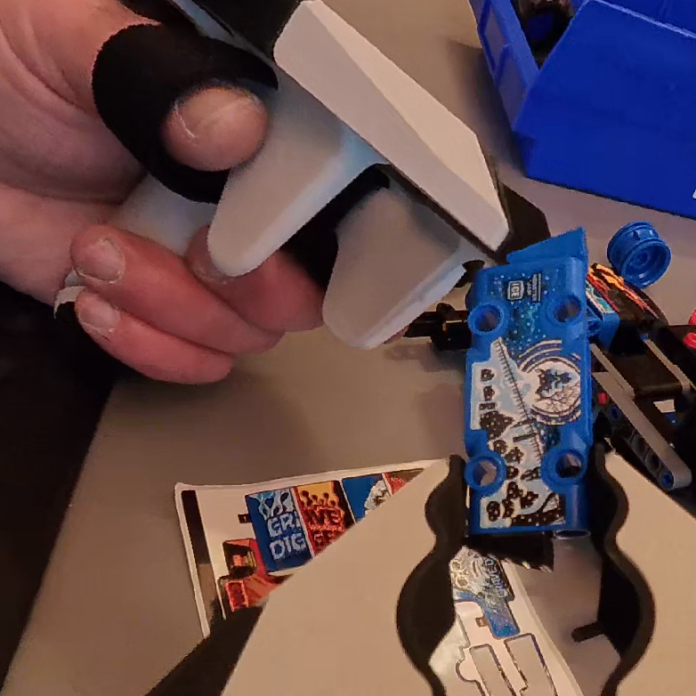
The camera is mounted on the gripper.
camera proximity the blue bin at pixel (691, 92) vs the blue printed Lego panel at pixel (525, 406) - the blue printed Lego panel
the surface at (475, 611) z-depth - 9.0 inches
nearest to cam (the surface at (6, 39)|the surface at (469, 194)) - the surface at (469, 194)
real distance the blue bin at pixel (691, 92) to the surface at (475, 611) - 13.5 inches
